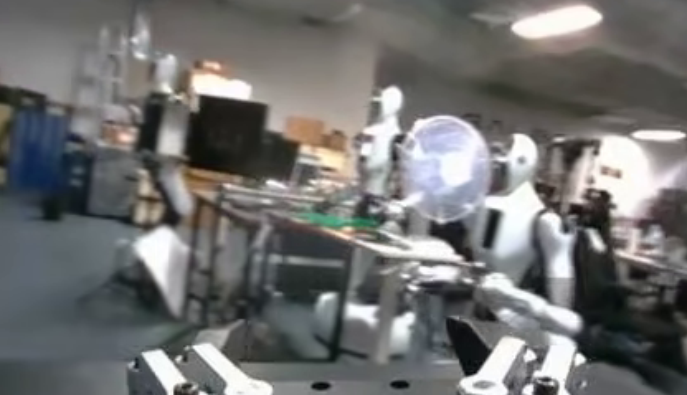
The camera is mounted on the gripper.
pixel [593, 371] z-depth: 2.8 feet
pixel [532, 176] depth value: 7.0 feet
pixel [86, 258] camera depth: 12.9 feet
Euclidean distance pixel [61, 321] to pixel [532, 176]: 7.6 feet
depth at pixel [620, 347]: 9.7 feet
